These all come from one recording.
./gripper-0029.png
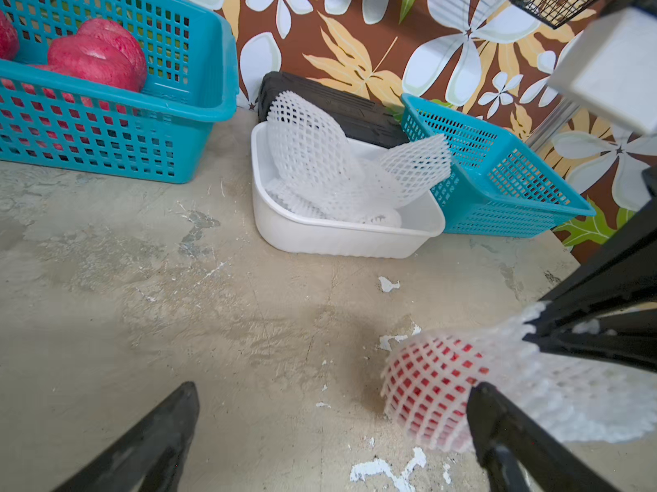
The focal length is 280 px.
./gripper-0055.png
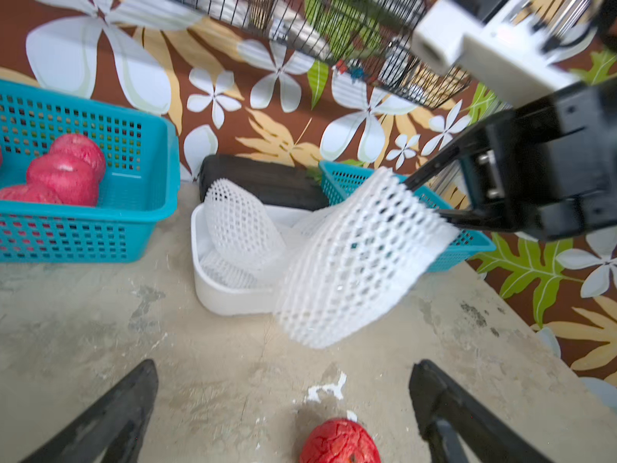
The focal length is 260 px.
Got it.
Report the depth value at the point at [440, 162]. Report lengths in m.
0.175

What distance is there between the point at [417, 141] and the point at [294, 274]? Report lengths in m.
0.673

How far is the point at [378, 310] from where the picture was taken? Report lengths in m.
0.179

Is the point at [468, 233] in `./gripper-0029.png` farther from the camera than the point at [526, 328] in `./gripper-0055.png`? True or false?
False.

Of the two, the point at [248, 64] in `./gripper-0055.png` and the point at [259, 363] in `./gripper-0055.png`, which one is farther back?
point at [248, 64] in `./gripper-0055.png`

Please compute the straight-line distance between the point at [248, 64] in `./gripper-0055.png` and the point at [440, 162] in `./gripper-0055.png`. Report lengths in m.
0.406

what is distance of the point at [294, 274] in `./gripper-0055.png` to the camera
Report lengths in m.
0.182

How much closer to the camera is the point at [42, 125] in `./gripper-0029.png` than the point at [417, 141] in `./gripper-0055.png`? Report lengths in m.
0.501

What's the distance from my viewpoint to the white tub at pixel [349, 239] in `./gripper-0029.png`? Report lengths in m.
0.297

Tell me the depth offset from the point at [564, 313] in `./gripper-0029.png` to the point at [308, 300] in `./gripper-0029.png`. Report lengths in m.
0.163

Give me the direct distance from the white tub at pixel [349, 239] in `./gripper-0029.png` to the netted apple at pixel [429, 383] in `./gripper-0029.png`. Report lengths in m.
0.161

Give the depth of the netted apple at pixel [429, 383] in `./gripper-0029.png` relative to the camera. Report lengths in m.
0.164

